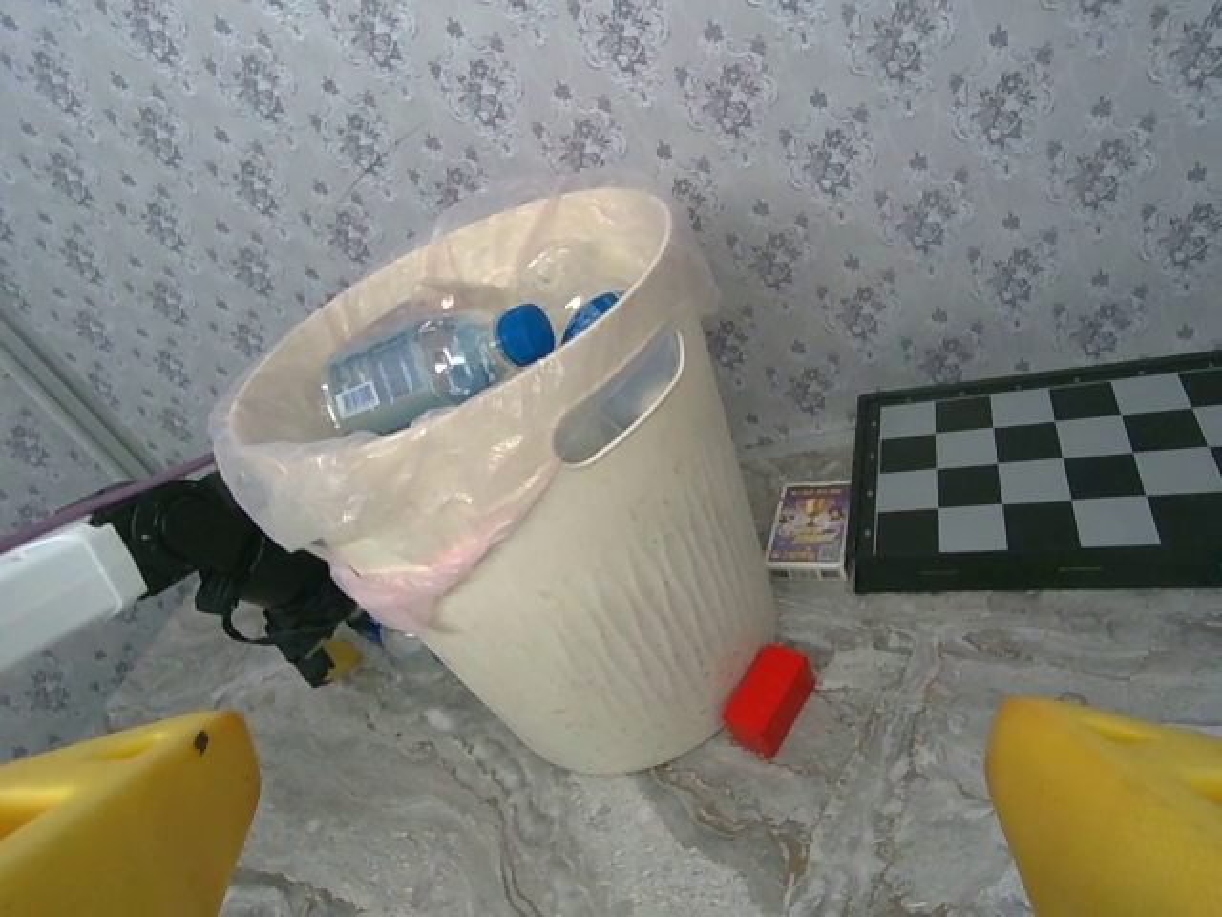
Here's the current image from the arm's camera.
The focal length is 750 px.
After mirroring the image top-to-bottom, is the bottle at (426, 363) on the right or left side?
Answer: Left.
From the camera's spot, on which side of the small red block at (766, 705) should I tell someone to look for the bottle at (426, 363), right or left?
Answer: Left.
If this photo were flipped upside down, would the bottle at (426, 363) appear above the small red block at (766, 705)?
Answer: No.
